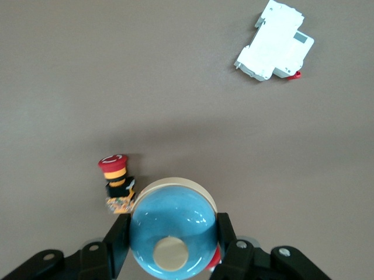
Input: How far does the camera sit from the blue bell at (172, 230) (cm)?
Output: 13.0cm
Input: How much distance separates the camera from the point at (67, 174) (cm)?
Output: 33.8cm
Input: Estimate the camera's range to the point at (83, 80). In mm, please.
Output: 309mm
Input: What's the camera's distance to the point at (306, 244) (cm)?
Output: 33.2cm
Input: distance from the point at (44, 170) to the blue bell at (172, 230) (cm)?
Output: 29.5cm
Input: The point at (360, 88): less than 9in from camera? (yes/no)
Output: no
